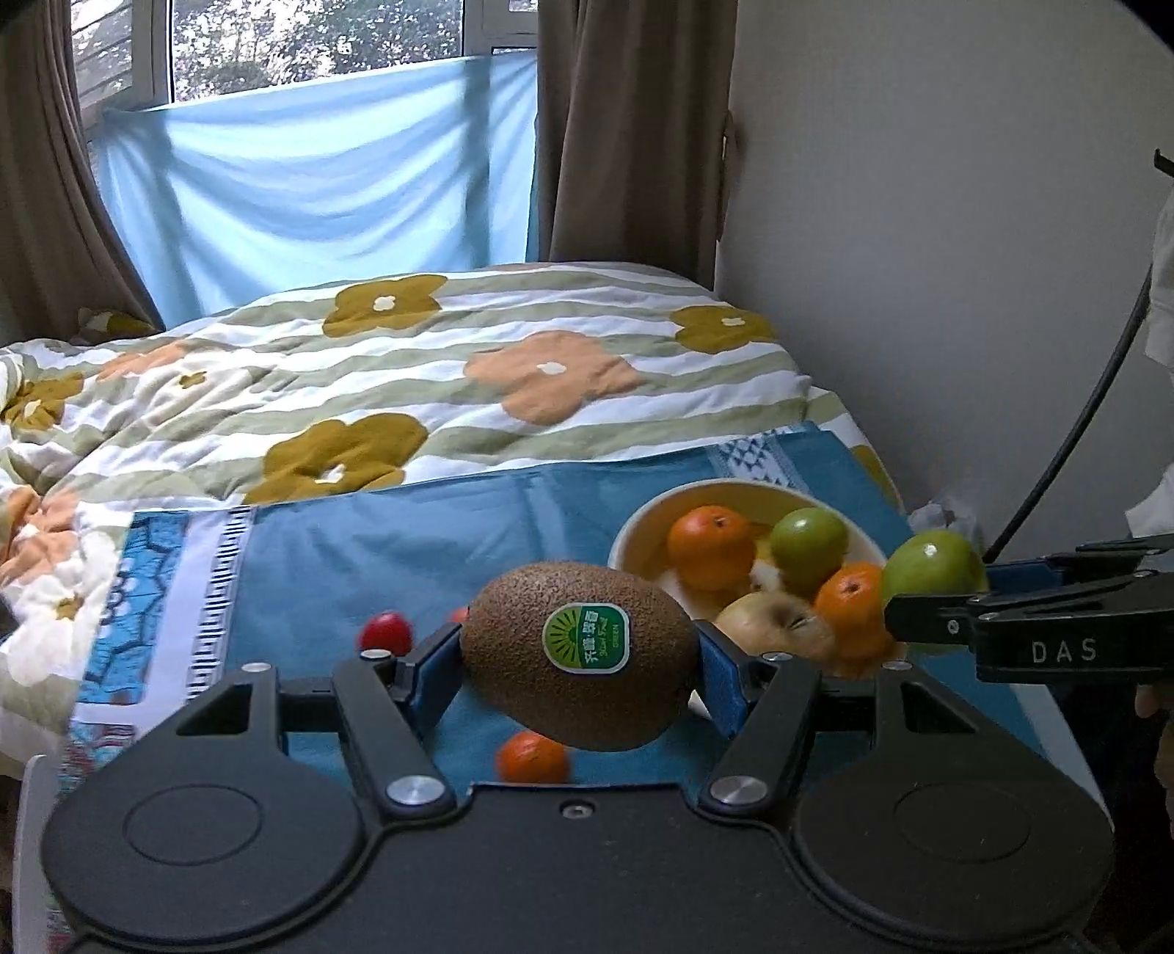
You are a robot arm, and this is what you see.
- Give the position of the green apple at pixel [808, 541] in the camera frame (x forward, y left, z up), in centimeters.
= [33.2, -14.9, -2.2]
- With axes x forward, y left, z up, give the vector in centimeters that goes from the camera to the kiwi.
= [12.0, -0.2, -3.3]
